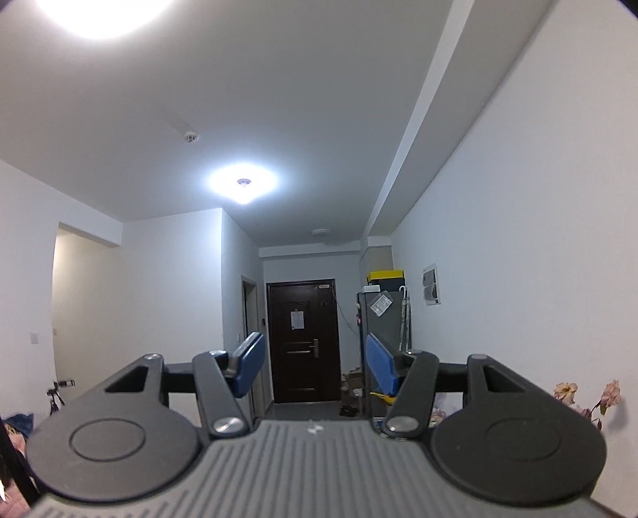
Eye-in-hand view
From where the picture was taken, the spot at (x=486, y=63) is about 0.90 metres away.
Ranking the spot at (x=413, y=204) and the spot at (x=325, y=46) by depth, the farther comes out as the spot at (x=413, y=204).
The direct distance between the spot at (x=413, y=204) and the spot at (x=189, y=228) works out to 2.35 metres.
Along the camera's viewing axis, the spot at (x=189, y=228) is 3.02 metres out.
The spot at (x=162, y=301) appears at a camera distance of 2.88 metres.
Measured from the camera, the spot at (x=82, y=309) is 2.86 metres away.
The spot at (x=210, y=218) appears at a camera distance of 3.04 metres.
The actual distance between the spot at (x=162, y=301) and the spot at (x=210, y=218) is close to 1.04 metres.
